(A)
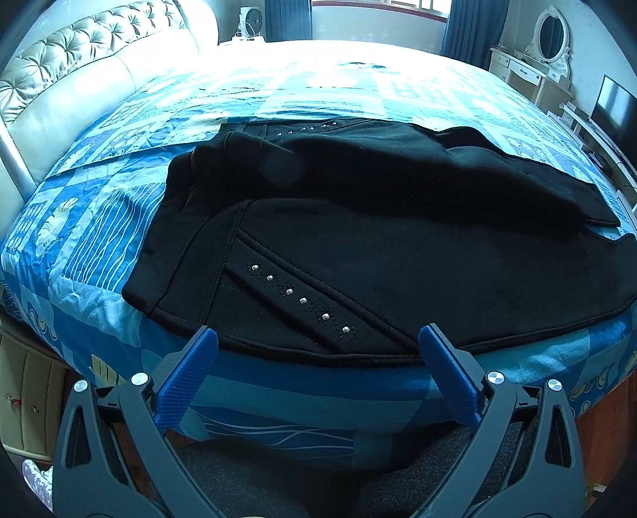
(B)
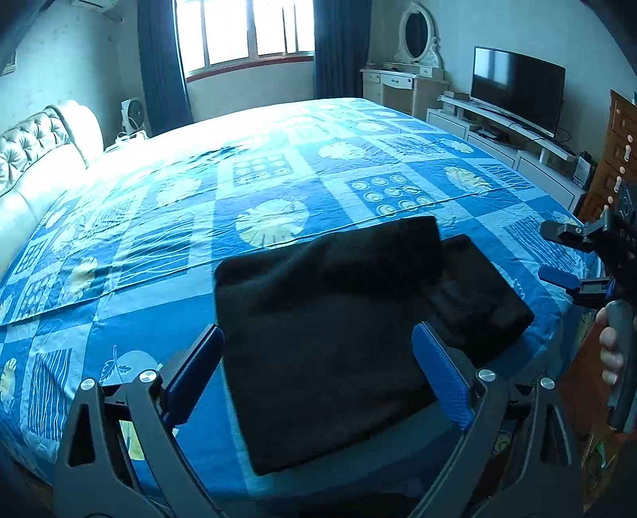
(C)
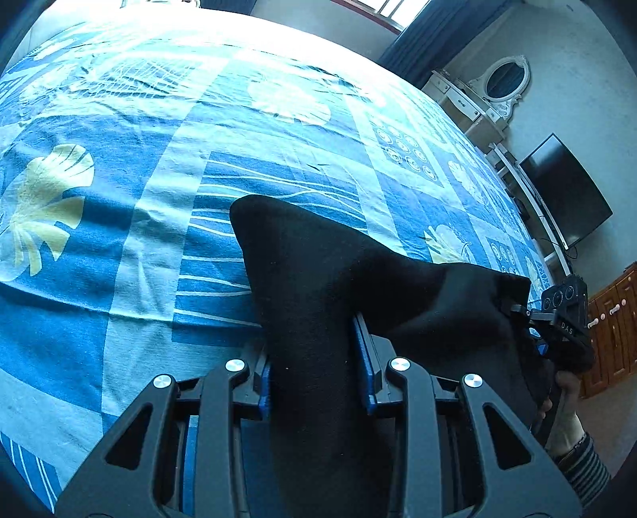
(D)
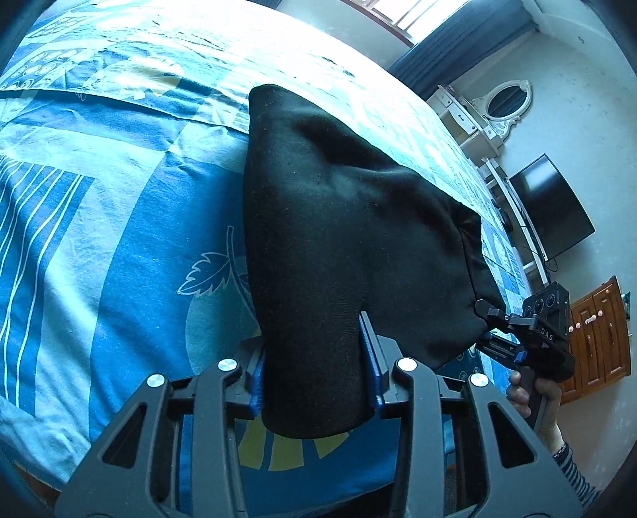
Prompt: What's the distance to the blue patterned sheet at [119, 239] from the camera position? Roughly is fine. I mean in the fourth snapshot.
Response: 10 centimeters.

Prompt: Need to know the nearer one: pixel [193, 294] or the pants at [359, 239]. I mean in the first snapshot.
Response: That's pixel [193, 294].

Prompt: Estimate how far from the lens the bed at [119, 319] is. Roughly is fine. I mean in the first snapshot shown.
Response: Roughly 16 centimeters.

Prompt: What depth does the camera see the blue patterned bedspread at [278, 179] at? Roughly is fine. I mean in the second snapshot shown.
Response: Looks like 50 centimeters.

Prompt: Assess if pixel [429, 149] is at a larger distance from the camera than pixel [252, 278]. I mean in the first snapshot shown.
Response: yes

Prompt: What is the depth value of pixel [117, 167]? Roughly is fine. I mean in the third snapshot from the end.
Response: About 78 centimeters.

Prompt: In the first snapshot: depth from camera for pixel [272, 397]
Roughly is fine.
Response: Estimated at 15 centimeters.

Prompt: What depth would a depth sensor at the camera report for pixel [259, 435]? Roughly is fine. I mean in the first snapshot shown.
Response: Estimated at 16 centimeters.

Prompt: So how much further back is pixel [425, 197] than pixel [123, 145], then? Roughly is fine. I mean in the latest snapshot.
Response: by 8 centimeters

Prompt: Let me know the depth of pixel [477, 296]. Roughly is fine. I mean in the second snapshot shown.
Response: 22 centimeters or so.

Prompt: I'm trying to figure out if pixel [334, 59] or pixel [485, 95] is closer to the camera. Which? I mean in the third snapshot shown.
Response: Pretty sure it's pixel [334, 59].

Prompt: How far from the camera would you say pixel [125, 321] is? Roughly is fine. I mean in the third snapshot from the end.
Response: 24 centimeters, roughly.

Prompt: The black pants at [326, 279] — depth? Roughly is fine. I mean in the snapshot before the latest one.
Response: Its depth is about 11 centimeters.

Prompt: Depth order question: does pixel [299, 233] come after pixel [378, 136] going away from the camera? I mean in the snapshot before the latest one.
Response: no

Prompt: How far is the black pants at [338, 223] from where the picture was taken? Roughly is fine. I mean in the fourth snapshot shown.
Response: Maybe 12 centimeters.

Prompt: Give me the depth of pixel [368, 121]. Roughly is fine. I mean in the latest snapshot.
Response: I'd say 40 centimeters.

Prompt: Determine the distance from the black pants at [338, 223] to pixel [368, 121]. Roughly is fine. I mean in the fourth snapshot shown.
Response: Roughly 38 centimeters in a straight line.

